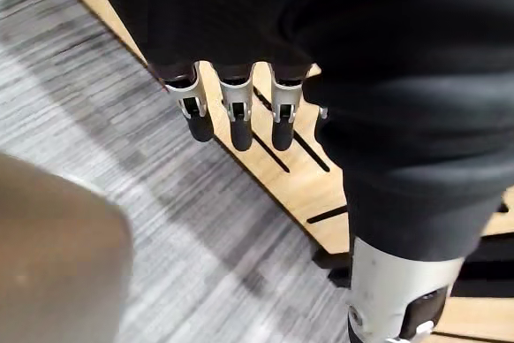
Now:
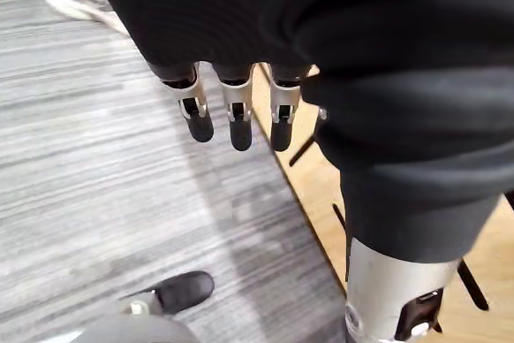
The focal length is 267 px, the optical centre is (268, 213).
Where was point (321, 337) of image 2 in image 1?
[257, 231]
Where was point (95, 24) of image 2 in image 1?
out of view
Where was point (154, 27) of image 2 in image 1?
on the gripper
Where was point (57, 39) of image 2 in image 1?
out of view
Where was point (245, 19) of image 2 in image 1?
on the gripper
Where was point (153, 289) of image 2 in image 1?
hidden
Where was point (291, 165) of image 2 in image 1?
hidden
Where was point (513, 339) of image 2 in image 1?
hidden
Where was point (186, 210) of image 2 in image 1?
[82, 160]
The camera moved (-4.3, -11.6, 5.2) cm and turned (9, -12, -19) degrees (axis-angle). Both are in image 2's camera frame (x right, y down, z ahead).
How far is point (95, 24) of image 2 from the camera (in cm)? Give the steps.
Same point in image 1: out of view, so can't triangulate
Depth by eye ~ 68.5 cm
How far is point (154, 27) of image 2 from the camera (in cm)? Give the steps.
Same point in image 1: it moves with the camera, so can't triangulate
Depth by eye ~ 7.5 cm
